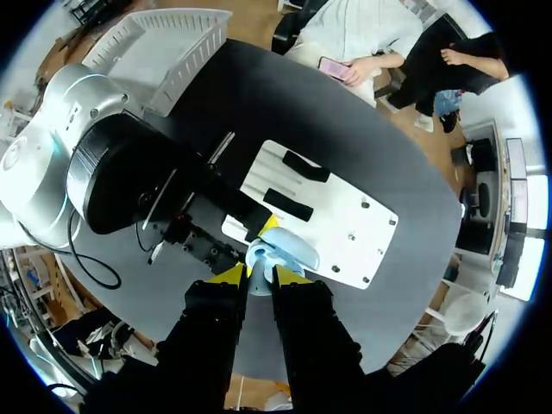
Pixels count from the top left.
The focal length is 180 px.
point (323,163) observed depth (millimeters)	286
point (316,146) observed depth (millimeters)	285
point (392,307) observed depth (millimeters)	312
point (292,121) observed depth (millimeters)	281
